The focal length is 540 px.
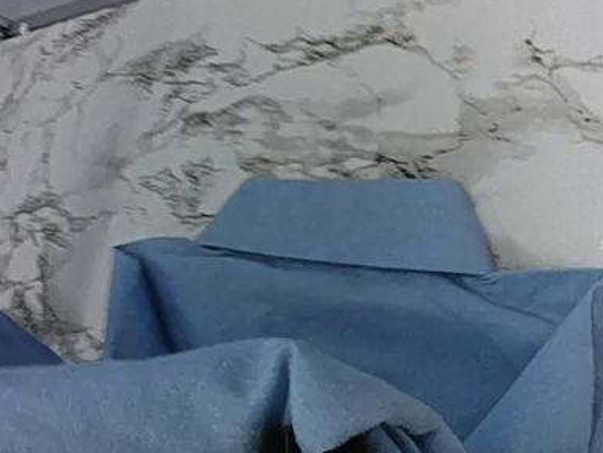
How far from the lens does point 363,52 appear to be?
0.928 feet

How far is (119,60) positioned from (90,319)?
210mm

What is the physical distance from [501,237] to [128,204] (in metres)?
0.247

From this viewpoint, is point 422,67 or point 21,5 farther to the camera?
point 21,5

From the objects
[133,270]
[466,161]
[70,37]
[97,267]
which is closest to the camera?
[466,161]

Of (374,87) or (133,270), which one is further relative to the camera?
(133,270)

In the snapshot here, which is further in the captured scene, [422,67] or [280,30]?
[280,30]

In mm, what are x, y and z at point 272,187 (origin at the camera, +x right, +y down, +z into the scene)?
(-15, -21, 287)

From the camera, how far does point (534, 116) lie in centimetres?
22.3

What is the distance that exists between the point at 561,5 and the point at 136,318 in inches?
10.86

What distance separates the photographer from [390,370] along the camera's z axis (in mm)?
221

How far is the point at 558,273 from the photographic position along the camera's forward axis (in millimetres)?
193

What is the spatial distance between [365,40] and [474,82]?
2.81 inches

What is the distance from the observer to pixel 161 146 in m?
0.356

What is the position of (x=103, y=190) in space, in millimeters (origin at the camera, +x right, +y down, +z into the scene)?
(-145, -25, 381)

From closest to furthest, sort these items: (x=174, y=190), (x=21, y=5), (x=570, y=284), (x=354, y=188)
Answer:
(x=570, y=284), (x=354, y=188), (x=174, y=190), (x=21, y=5)

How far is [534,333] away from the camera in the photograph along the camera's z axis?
0.192 m

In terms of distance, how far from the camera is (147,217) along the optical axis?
0.345m

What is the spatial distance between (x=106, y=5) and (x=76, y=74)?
7.4 centimetres

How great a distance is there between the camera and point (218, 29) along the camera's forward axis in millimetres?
355

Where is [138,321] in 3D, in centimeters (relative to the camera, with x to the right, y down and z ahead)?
(-9.1, 5.4, 29.4)

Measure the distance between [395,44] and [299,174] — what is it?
86mm

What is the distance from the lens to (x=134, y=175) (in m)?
0.363
